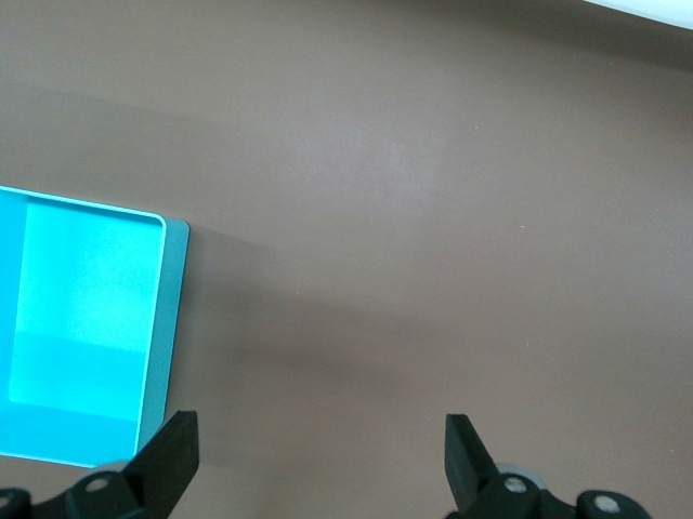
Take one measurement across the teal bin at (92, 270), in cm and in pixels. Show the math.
Physical span ~ 33.4 cm
Opposite edges: (59, 462), (95, 203)
Span in pixels = sqrt((95 - 59)**2 + (462 - 203)**2) = 261 px
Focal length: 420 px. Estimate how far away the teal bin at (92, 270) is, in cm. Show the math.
Distance = focal length * physical span / span in pixels = 420 * 33.4 / 261 = 53.7 cm
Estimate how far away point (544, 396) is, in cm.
60.5
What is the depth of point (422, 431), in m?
0.610
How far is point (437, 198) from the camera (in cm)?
57.0
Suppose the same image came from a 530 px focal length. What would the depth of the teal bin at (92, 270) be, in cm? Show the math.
Distance = focal length * physical span / span in pixels = 530 * 33.4 / 261 = 67.8 cm
